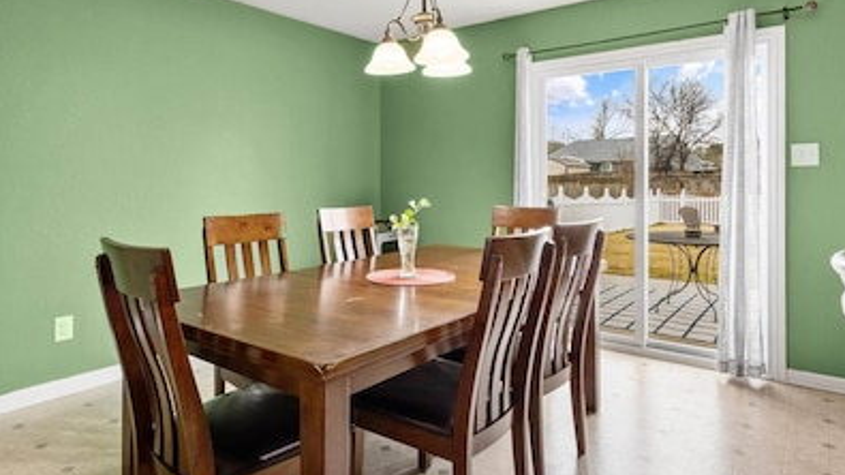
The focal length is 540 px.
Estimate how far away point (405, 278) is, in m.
2.207
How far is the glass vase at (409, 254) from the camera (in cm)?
223.2
